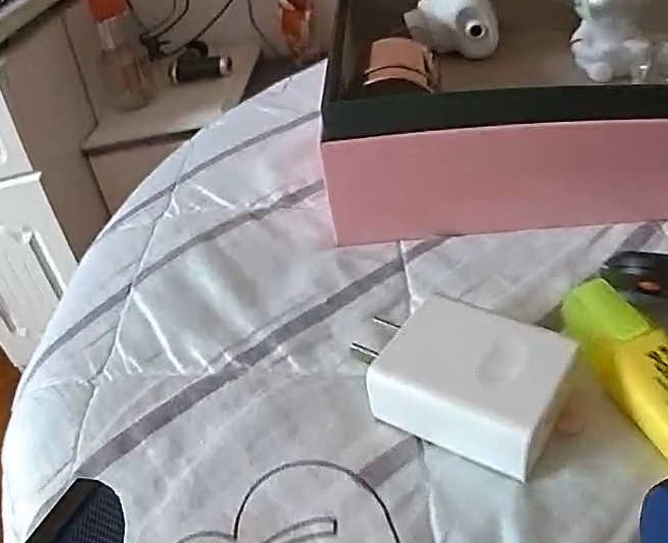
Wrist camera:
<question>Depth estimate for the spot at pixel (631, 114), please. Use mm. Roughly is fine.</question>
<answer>about 202 mm</answer>
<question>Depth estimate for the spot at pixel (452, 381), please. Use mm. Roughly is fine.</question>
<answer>about 157 mm</answer>
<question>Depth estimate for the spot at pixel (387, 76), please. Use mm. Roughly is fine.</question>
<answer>about 251 mm</answer>
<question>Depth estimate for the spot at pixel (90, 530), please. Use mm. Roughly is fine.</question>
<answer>about 94 mm</answer>
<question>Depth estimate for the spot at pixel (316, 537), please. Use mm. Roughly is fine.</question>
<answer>about 145 mm</answer>
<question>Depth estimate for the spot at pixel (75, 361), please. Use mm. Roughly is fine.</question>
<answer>about 209 mm</answer>
